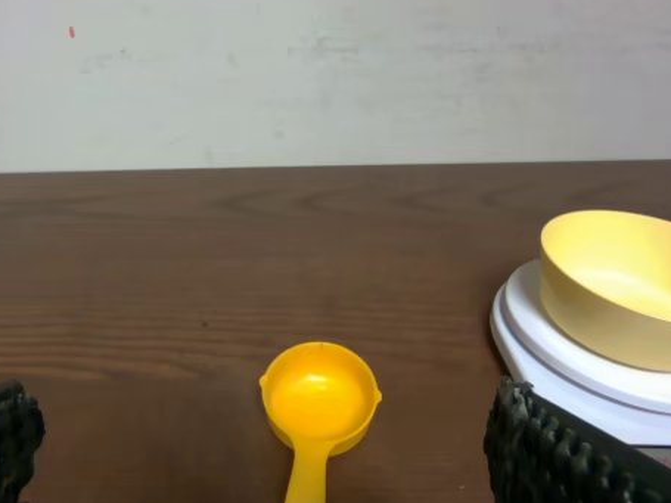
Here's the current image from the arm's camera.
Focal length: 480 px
The pale-yellow bowl at (639, 273) would fall on which page of a book spread, left or right, if the image is printed as-is?
=> right
Which direction, right or left, would you tug the white scale at (665, 412) to get it nearer the middle of the image?
=> left
